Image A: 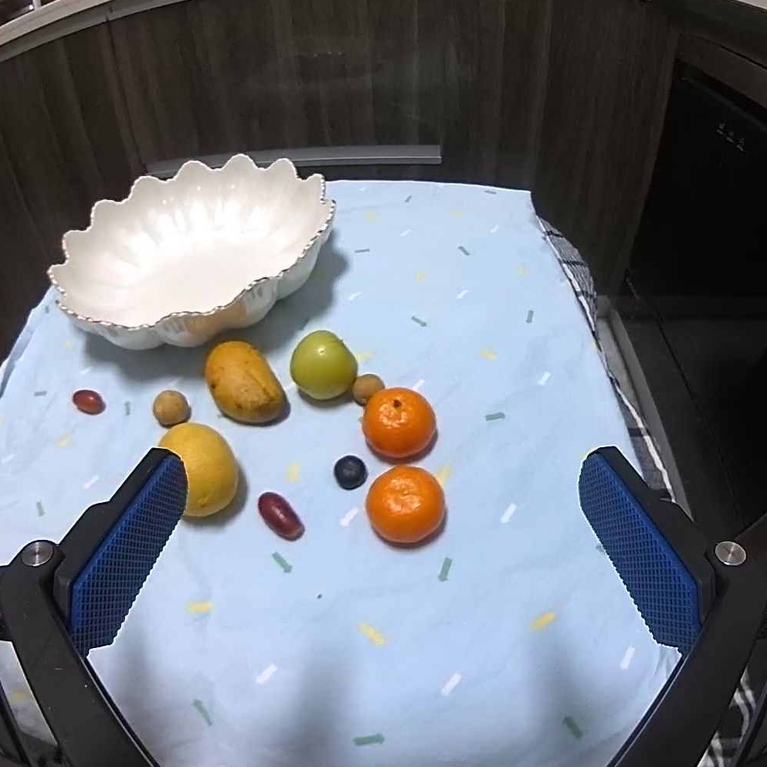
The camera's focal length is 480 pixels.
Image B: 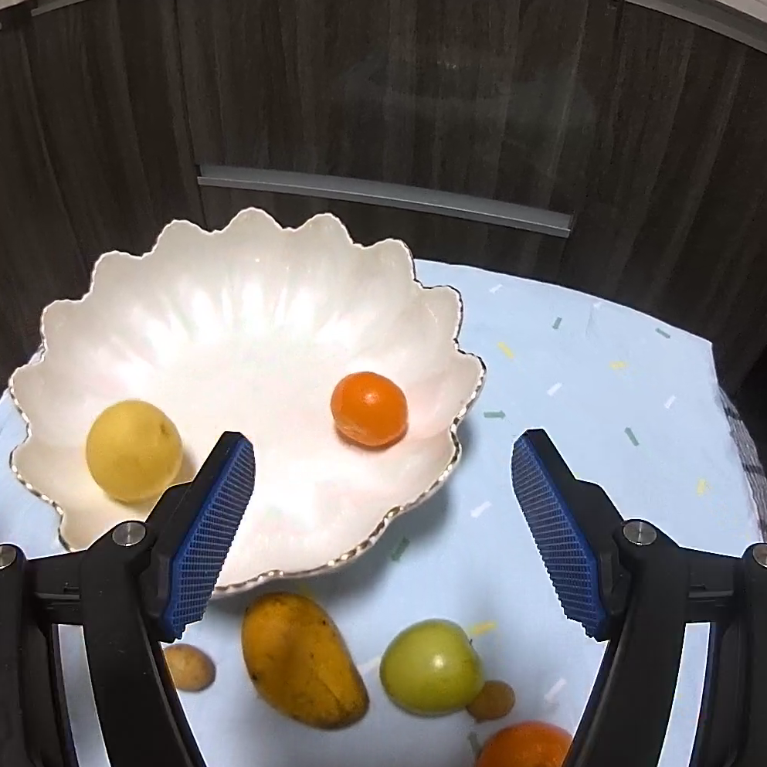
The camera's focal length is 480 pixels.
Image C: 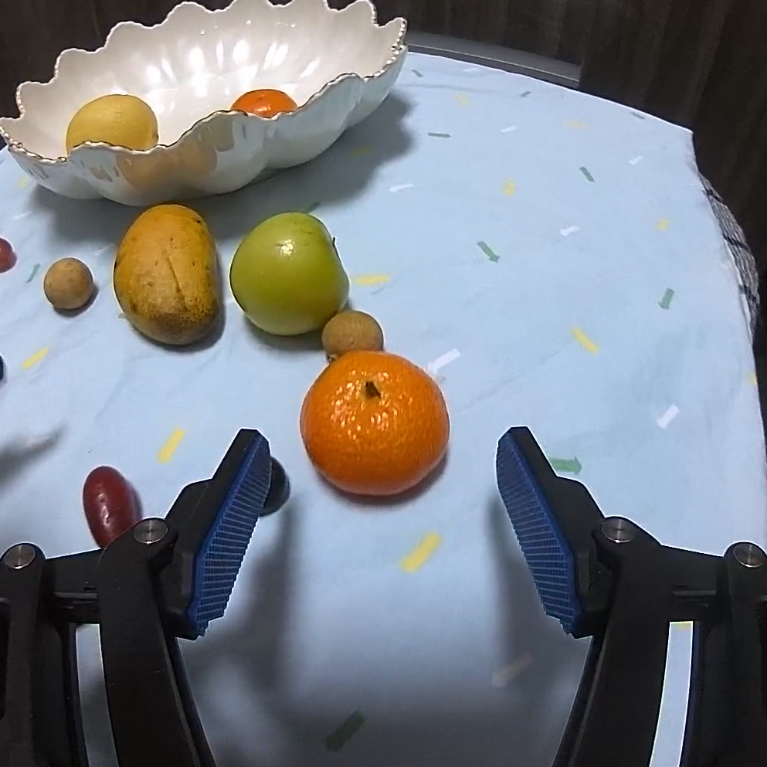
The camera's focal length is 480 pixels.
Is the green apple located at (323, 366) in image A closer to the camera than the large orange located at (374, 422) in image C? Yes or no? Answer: No
